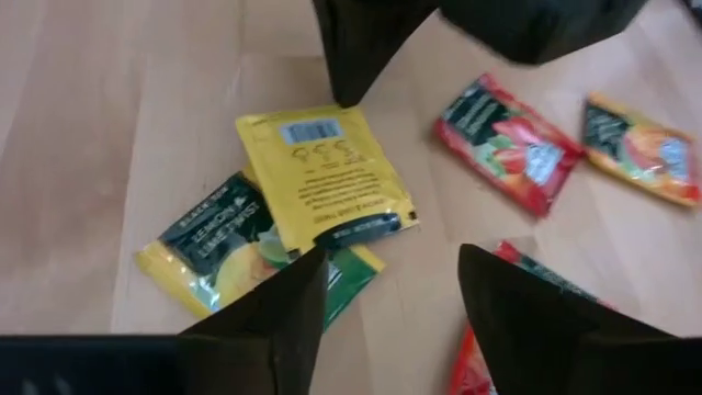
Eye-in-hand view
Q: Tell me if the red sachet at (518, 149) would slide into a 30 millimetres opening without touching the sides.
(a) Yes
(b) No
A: (b)
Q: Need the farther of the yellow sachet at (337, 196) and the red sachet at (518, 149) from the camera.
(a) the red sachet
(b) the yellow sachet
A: (a)
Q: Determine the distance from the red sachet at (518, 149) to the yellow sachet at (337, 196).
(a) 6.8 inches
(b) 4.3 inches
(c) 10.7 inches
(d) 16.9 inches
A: (b)
